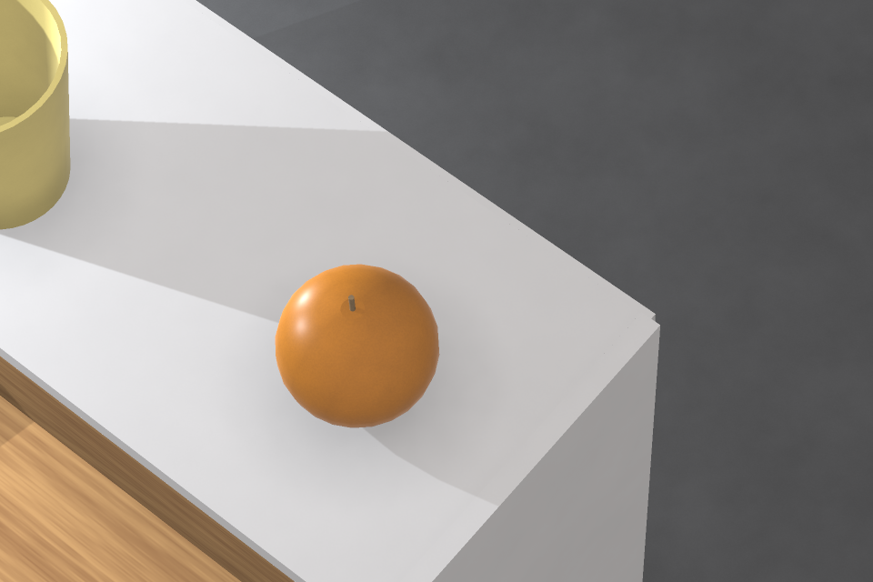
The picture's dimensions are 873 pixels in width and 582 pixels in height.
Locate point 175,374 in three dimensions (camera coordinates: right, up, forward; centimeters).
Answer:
(-12.0, -3.8, 127.7)

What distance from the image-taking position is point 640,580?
152.9 centimetres

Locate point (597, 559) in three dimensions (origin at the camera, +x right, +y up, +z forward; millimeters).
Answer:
(82, -138, 1428)

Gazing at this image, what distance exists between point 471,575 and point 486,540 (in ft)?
0.07

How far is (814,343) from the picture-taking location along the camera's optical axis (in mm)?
1656

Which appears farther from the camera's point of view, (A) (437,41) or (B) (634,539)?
(A) (437,41)

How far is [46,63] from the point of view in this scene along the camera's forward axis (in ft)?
4.25

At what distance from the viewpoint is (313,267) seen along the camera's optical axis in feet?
4.27

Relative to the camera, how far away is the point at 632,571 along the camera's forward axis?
150.2cm

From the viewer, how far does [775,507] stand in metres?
1.60

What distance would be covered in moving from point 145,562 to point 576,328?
273mm

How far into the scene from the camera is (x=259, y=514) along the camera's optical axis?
1.24 metres

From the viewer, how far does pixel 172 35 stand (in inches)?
53.98

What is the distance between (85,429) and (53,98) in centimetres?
21.6

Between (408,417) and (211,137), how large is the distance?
0.18 meters

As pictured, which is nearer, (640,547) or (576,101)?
(640,547)

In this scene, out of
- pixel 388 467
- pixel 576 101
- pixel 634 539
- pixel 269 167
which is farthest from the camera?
pixel 576 101

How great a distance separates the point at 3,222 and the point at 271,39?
495mm

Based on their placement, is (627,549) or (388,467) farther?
(627,549)

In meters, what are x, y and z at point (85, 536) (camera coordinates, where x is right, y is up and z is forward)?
(-0.179, -0.125, 1.415)

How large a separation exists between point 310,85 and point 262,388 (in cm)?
16.7

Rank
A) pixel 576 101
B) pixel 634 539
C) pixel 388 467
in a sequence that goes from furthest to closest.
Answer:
pixel 576 101
pixel 634 539
pixel 388 467

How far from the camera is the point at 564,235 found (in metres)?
1.70
